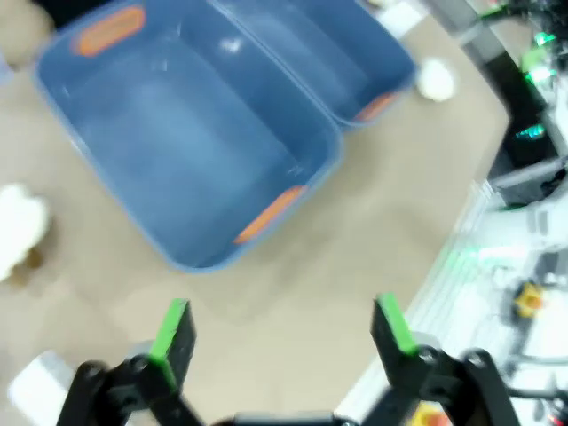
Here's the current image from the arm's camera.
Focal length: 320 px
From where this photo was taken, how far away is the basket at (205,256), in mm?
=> 336 millimetres.
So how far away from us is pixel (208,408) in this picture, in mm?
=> 299 millimetres.
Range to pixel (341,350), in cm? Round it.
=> 38 centimetres.
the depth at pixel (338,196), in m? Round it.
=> 0.43 metres.
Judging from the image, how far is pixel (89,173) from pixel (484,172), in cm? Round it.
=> 72 centimetres.
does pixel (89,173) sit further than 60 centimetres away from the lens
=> No.
